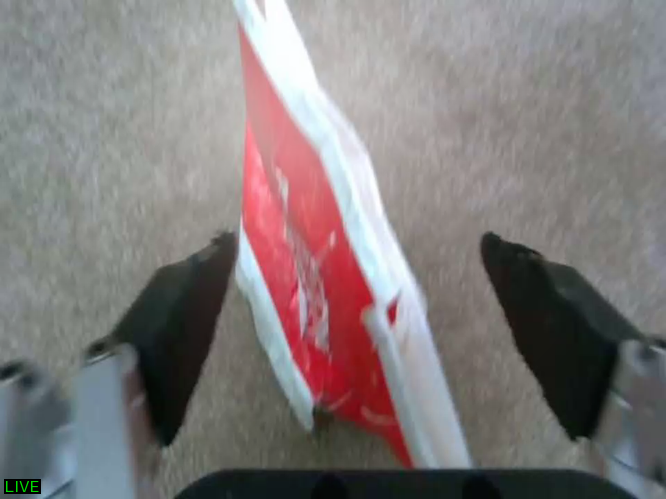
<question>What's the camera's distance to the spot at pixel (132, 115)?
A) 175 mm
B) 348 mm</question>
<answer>A) 175 mm</answer>
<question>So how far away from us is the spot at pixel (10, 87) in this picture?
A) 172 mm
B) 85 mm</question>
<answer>A) 172 mm</answer>
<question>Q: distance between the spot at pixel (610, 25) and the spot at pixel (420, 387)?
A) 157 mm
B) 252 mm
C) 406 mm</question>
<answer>B) 252 mm</answer>
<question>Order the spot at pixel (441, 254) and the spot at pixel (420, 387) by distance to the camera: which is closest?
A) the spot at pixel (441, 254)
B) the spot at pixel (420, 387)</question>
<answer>B) the spot at pixel (420, 387)</answer>
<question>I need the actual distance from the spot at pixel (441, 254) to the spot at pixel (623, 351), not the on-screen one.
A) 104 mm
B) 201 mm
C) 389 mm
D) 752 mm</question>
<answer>A) 104 mm</answer>
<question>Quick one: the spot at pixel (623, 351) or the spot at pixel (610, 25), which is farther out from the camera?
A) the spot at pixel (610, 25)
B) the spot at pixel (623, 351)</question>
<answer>A) the spot at pixel (610, 25)</answer>
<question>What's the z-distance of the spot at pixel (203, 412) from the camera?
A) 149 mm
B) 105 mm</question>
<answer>A) 149 mm</answer>
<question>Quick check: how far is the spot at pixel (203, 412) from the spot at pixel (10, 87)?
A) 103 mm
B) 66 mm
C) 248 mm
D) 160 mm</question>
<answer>D) 160 mm</answer>
